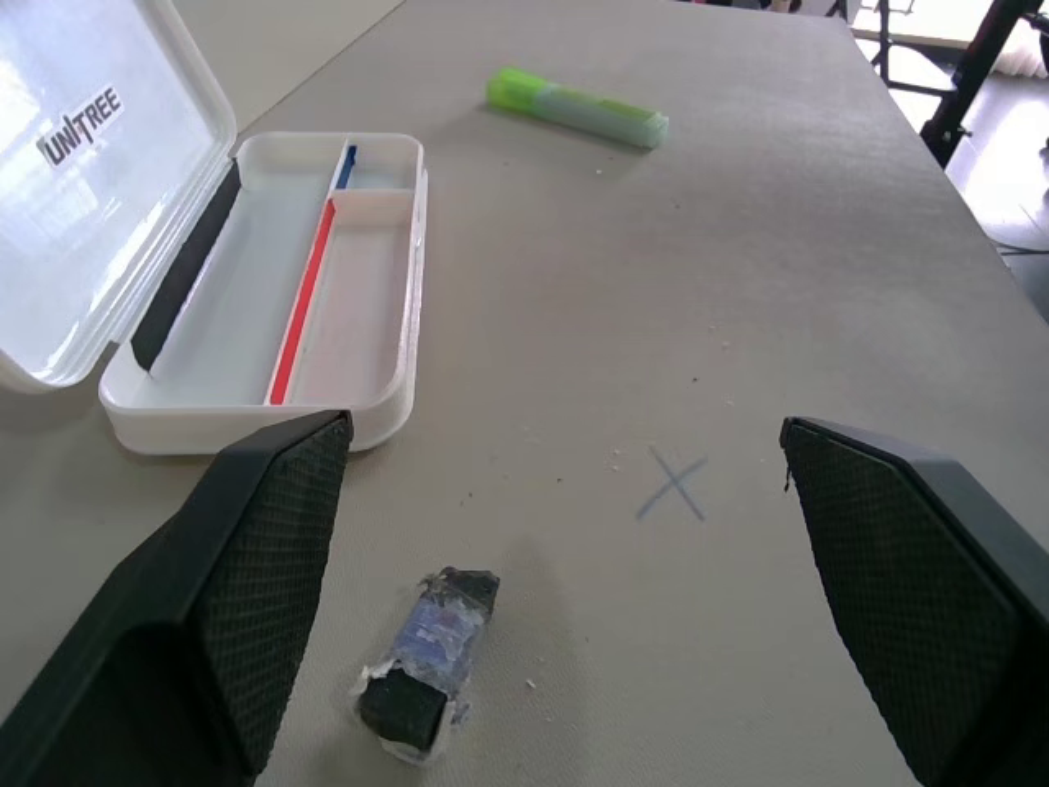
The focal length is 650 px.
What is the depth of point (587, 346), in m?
0.24
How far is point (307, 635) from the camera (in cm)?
8.2
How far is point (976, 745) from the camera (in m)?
0.06
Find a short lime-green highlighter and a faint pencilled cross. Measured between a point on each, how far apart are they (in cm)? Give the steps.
Short lime-green highlighter: at (579, 110), depth ≈ 37.5 cm
Faint pencilled cross: at (671, 484), depth ≈ 19.3 cm
Gap in the image plane ≈ 19.3 cm
Depth gap = 37.5 - 19.3 = 18.2 cm
Straight-line distance = √(gap in the image plane² + depth gap²) = √(19.3² + 18.2²) = 26.5 cm
